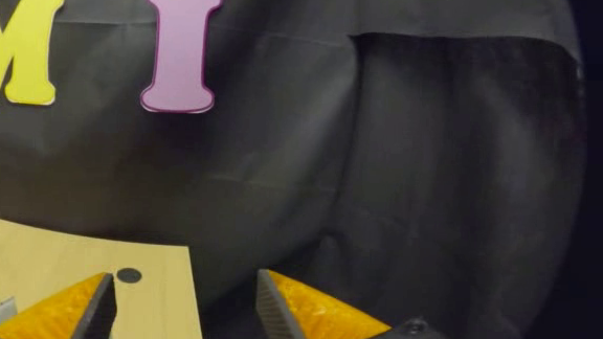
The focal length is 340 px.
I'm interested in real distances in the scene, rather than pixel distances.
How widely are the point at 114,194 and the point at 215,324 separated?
0.55 m

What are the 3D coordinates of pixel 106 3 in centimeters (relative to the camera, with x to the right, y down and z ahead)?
(-39.3, -41.8, 57.7)

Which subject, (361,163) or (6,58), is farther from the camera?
(361,163)

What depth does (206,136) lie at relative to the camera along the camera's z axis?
744 millimetres

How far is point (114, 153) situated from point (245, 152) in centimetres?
30.1

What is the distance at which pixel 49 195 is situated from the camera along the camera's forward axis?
25.85 inches

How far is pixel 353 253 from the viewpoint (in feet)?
2.84

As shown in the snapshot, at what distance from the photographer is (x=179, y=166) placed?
74.2 centimetres

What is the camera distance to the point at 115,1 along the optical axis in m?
0.58

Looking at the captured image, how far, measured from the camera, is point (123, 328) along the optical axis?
50.4cm

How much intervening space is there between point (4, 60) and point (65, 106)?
211 millimetres

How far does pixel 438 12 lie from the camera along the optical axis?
641mm

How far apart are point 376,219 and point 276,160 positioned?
0.29m

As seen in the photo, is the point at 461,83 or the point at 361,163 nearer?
the point at 461,83

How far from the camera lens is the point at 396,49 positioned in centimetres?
78.0

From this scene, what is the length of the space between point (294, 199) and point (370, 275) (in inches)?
11.68

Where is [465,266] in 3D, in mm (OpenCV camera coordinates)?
(369, 226, 649)

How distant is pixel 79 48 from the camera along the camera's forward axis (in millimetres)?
587

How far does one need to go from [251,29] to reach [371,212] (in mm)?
561

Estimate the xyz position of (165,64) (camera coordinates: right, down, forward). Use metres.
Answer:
(-0.276, -0.257, 0.658)
